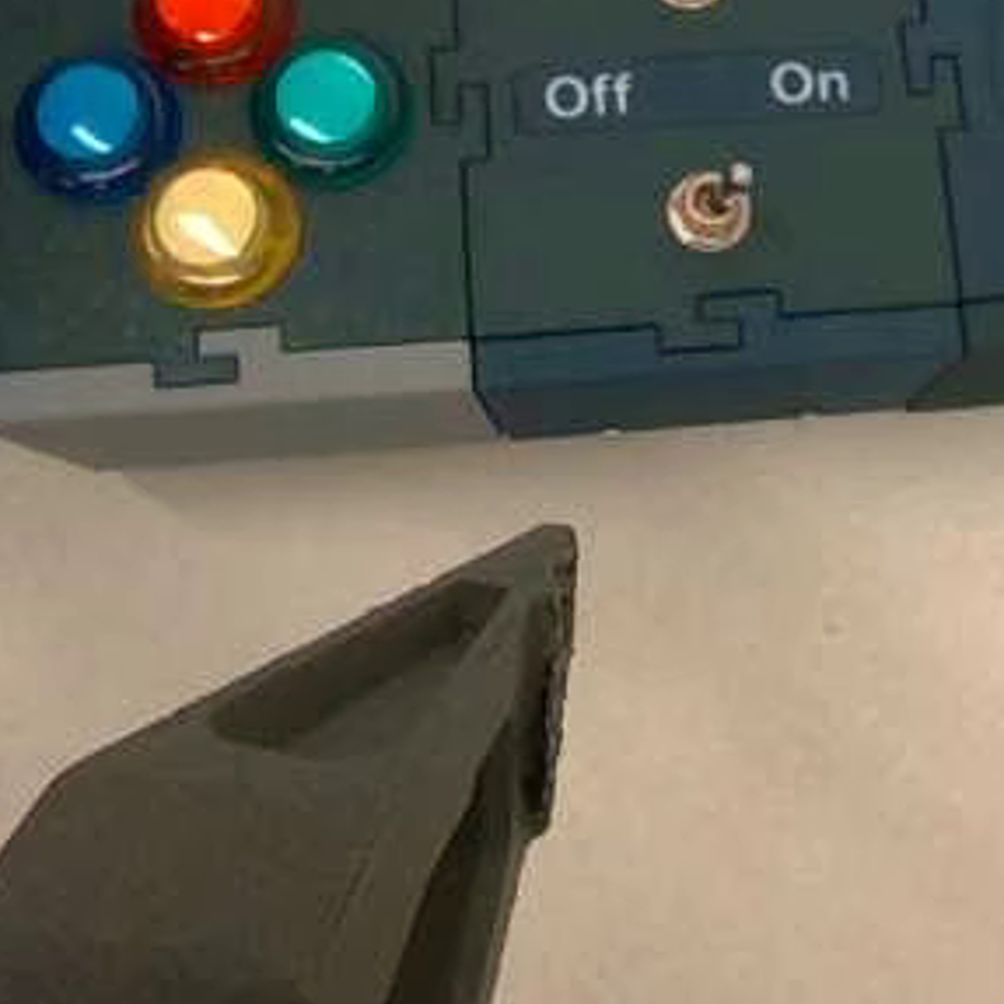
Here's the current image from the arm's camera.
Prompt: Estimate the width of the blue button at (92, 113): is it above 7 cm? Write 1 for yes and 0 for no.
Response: 0

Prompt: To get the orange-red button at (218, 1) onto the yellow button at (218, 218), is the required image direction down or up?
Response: Down.

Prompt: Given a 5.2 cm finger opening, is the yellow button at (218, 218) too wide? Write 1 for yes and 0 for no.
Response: 0

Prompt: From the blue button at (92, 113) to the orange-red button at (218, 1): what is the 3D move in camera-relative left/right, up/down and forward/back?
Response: Right 2.3 cm, up 2.3 cm, forward 0.6 cm.

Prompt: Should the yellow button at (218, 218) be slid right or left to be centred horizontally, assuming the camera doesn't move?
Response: Right.

